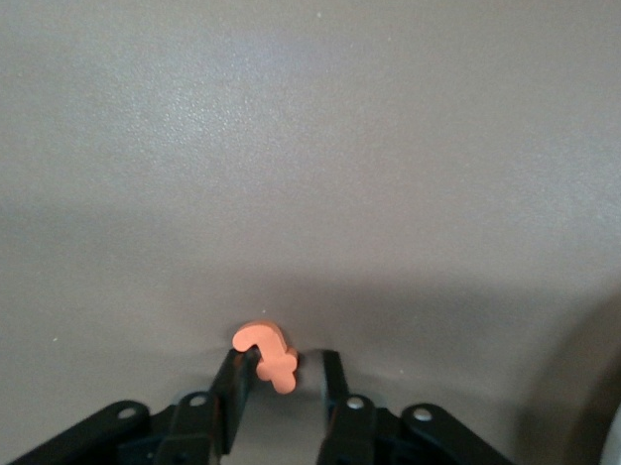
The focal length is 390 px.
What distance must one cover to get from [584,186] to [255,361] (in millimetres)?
148

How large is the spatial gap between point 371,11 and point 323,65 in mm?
28

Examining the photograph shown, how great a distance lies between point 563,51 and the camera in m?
0.15

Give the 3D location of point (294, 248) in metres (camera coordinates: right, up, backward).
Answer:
(-0.007, -0.006, -0.155)

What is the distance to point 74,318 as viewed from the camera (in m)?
0.16

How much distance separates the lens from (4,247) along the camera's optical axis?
0.16m

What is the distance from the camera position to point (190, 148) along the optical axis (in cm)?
15.4

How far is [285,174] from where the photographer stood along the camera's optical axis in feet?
0.51

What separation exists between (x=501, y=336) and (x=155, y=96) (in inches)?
6.69

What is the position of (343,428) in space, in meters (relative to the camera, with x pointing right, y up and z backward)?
(0.009, -0.053, -0.103)

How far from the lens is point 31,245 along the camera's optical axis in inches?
6.22

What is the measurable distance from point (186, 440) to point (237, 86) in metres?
0.12

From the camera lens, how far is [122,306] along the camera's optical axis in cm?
15.8

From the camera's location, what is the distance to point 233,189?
0.508 ft

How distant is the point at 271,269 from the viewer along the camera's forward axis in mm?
156

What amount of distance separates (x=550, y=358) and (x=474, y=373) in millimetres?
31

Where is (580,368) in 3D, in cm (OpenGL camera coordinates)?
(10.9, -5.5, -15.3)

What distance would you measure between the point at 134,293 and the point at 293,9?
13.1 cm
